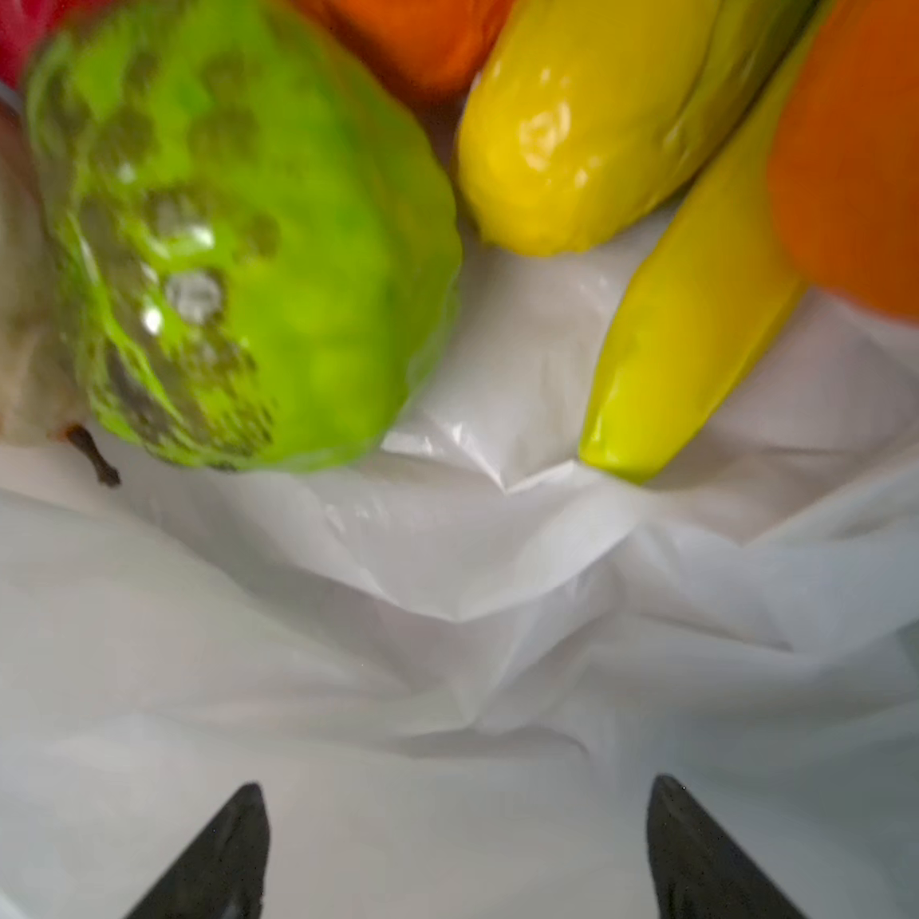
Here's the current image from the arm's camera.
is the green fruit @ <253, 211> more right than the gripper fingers No.
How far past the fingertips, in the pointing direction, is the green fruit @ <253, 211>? 2.2cm.
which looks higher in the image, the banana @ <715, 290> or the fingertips The banana @ <715, 290>.
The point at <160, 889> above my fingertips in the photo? No.
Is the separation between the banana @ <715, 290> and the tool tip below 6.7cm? No.
